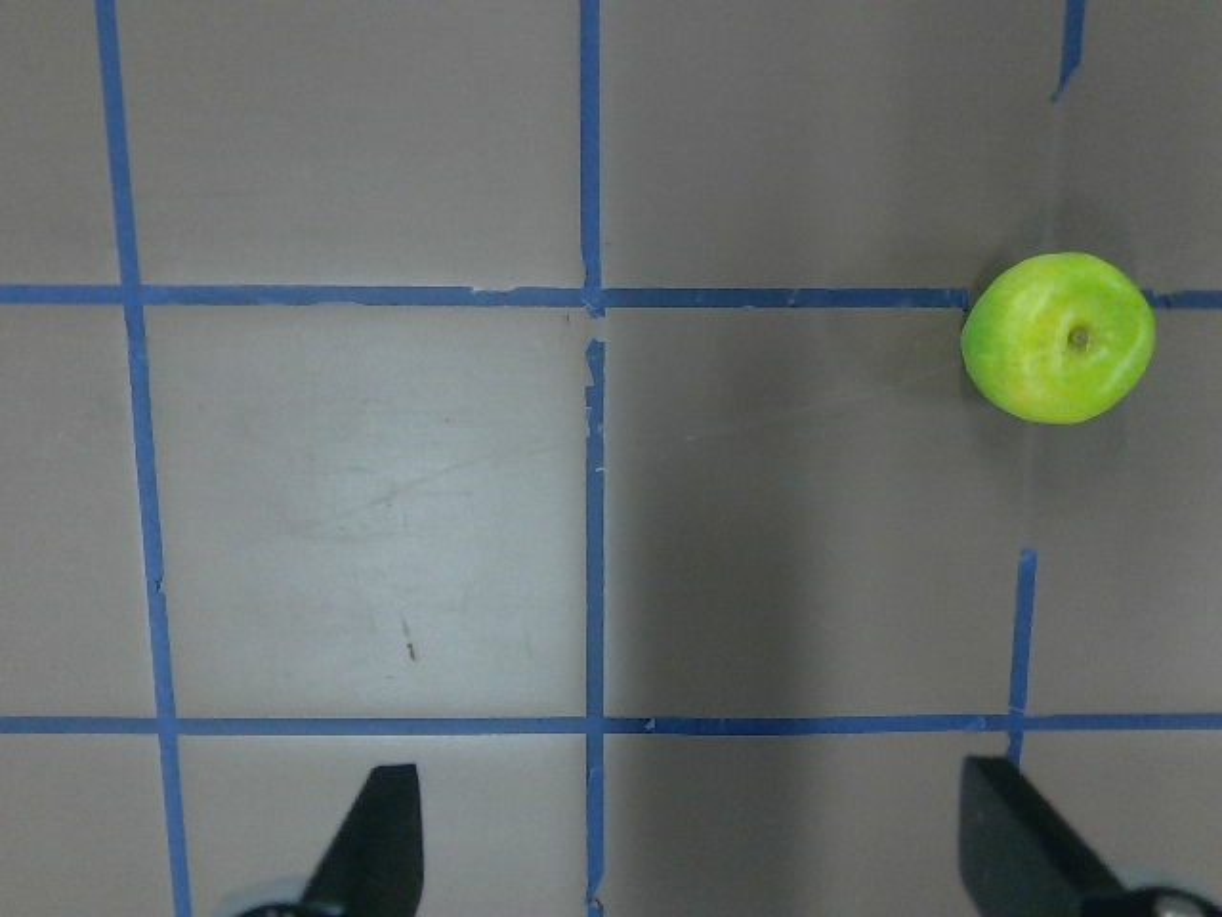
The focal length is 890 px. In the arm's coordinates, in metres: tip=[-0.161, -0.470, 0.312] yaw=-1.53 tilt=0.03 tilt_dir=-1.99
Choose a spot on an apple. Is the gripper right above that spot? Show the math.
Apple: at (1058, 335)
Where the gripper would land: (625, 493)
Error right in the picture ≈ 0.196 m
Error up in the picture ≈ 0.079 m
Picture right, in the arm's axes = (cos(yaw), sin(yaw)) = (cos(-1.53), sin(-1.53)) = (0.041, -0.999)
Picture up, in the arm's axes = (-sin(yaw), cos(yaw)) = (0.999, 0.041)
Move = error right × picture right + error up × picture up = 0.196 × (0.041, -0.999) + 0.079 × (0.999, 0.041) = (0.087, -0.193) m
Goal = tip + move = (-0.161, -0.470) + (0.087, -0.193) = (-0.074, -0.663) m
Distance to move = √(0.087² + (-0.193)²) = 0.212 m
Lined up (within 0.02 m)? 0.212 ≥ 0.02, so no
